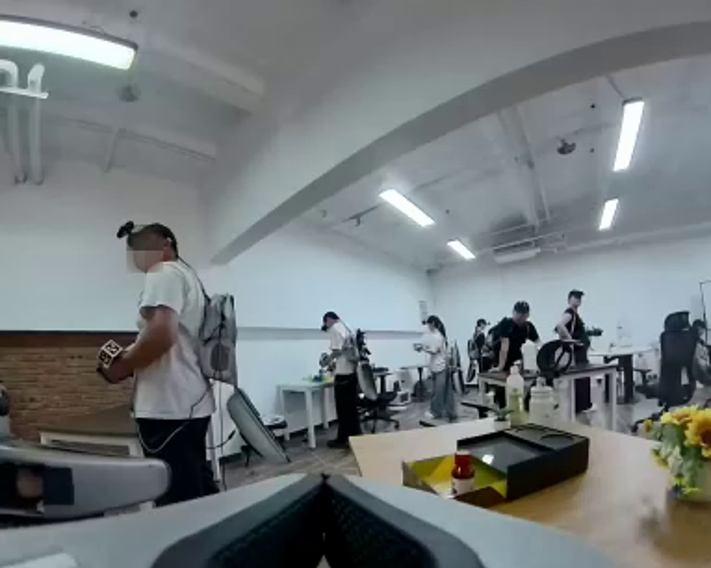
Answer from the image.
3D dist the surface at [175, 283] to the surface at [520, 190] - 4.96 m.
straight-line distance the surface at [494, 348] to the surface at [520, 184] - 2.77 m.
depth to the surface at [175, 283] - 1.01 m.
